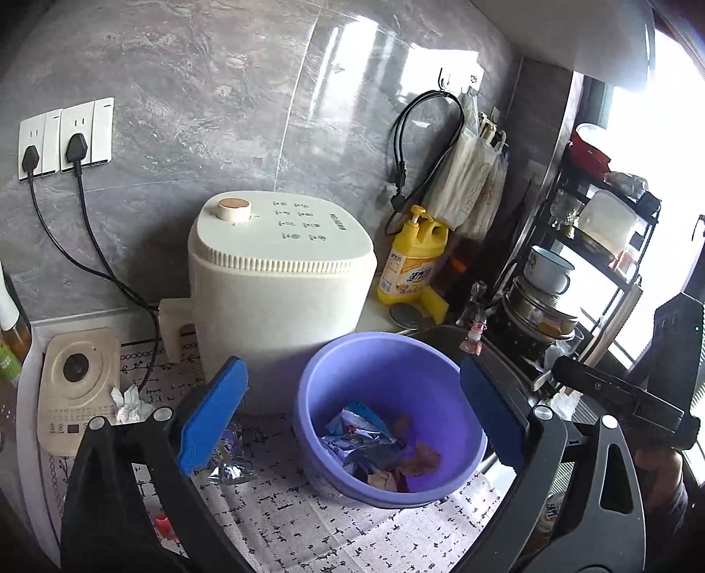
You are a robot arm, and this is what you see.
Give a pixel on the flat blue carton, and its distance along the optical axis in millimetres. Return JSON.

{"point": null, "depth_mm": null}

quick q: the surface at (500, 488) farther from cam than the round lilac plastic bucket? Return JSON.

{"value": true}

